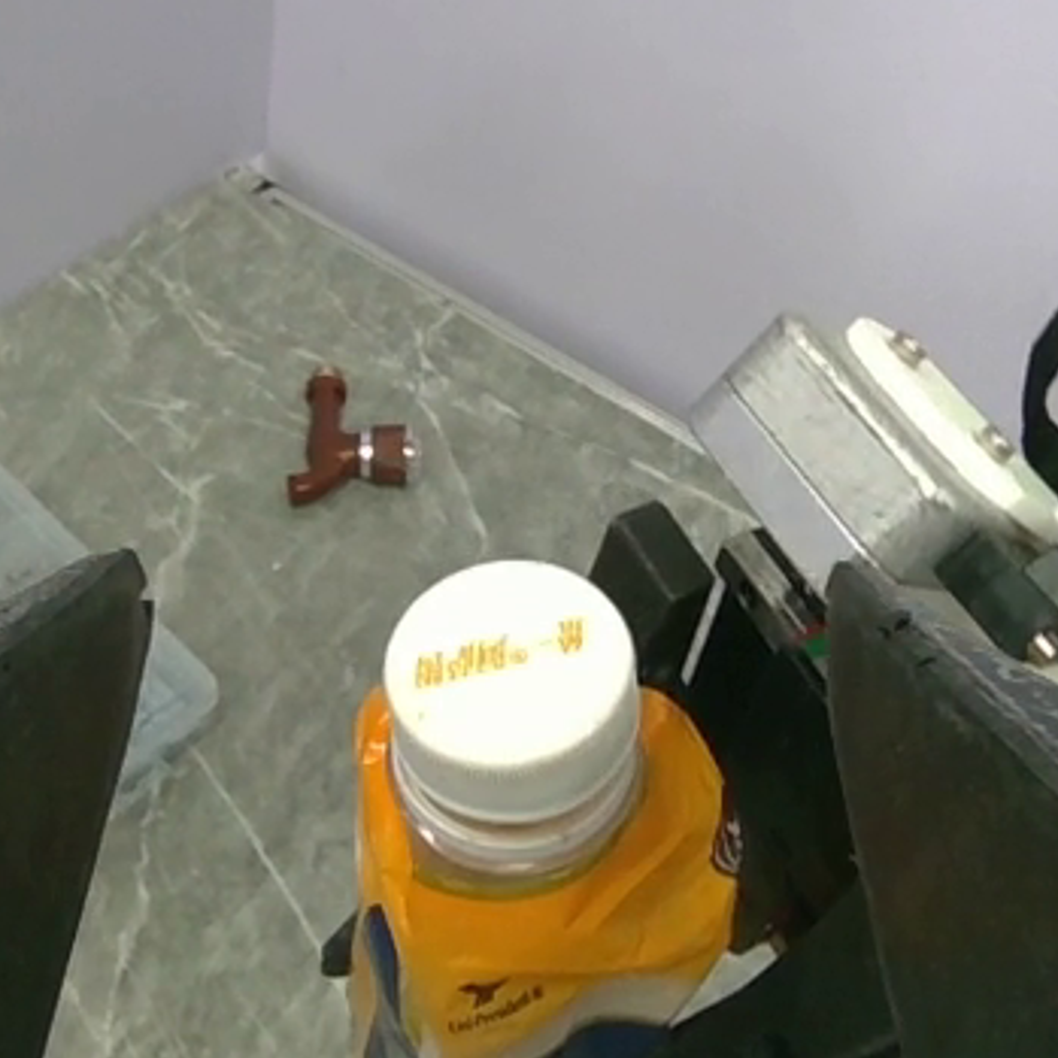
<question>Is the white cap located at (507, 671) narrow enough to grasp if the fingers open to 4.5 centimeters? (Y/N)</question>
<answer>Y</answer>
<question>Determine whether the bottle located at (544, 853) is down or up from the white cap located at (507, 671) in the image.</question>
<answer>Down</answer>
